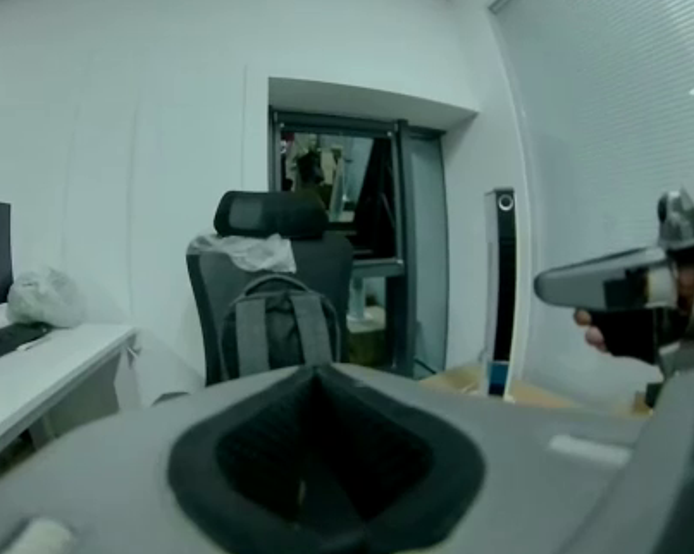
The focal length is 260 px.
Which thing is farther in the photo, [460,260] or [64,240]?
[460,260]

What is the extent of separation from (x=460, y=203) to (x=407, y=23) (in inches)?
43.02

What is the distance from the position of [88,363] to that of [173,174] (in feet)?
2.324

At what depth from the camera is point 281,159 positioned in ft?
3.775

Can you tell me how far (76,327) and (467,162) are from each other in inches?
79.96

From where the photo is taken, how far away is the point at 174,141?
2.514ft

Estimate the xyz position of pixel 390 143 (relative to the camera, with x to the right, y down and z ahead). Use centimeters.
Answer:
(26.2, -74.2, 135.0)

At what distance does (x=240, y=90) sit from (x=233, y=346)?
966 millimetres

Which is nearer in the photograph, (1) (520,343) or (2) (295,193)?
(2) (295,193)

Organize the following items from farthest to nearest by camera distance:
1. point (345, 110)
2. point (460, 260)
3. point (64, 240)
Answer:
point (460, 260), point (345, 110), point (64, 240)

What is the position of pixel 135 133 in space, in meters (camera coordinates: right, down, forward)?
(-0.815, -0.548, 0.704)

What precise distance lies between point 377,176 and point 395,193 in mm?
221

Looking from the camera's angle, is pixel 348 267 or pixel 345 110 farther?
pixel 345 110

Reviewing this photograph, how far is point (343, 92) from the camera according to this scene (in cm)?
100.9

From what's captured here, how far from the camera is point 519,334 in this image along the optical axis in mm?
1194

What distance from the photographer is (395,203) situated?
1.395m

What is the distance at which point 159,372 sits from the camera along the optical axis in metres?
0.863

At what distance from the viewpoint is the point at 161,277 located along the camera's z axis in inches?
32.56

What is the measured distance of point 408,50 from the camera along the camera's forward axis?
104.7 cm

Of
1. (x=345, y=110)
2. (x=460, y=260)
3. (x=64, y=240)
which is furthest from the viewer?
(x=460, y=260)

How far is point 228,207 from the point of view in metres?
0.687

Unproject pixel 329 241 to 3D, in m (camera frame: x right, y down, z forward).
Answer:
(-0.053, -0.113, 0.823)

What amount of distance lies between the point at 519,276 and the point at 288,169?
3.674 feet
